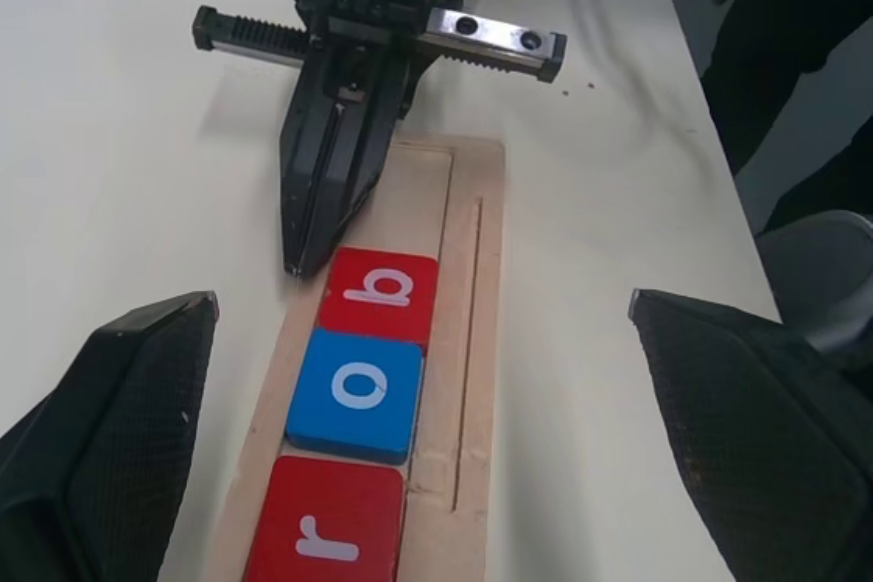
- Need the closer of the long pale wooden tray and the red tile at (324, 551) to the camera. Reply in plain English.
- The red tile is closer to the camera.
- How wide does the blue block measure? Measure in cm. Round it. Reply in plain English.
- roughly 3 centimeters
